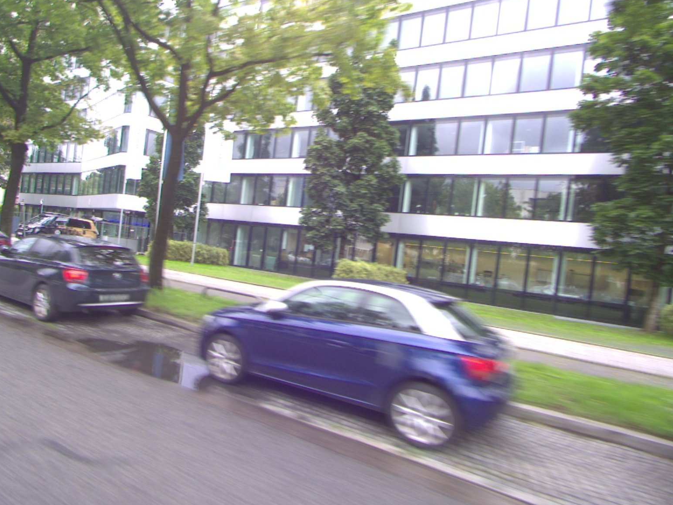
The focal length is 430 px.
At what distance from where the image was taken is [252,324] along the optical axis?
16.2 ft

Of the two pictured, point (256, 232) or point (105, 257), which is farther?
point (256, 232)

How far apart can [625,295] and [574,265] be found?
7.77 ft

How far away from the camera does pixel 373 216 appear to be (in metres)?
21.4

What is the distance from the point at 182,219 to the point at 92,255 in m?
21.0

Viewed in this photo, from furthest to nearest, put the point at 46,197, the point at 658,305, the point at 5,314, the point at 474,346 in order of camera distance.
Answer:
the point at 46,197 → the point at 658,305 → the point at 5,314 → the point at 474,346

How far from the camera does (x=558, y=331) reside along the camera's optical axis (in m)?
12.5

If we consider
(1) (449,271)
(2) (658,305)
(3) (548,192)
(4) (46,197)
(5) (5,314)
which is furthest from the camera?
(4) (46,197)

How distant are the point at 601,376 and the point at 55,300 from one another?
8.90 meters

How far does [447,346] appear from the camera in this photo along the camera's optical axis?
3.99 metres

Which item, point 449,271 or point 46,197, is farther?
point 46,197

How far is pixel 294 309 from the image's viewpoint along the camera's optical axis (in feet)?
16.4

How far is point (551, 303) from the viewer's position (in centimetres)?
2211

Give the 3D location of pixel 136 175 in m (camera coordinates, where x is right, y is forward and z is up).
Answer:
(-12.67, 26.60, 4.72)

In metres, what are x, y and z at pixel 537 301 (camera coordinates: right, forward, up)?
(10.07, 22.45, -2.37)

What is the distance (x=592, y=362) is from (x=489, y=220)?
1611 cm

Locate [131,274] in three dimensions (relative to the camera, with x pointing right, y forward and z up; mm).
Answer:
(-3729, 7602, -387)

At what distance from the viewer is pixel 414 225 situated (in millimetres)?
25518

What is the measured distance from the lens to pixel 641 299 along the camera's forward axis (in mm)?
20606

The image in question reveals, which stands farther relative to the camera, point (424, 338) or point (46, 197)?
point (46, 197)

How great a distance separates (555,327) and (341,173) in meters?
12.3

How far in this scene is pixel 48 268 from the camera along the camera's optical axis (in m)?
6.97

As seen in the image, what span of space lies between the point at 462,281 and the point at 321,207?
874 centimetres
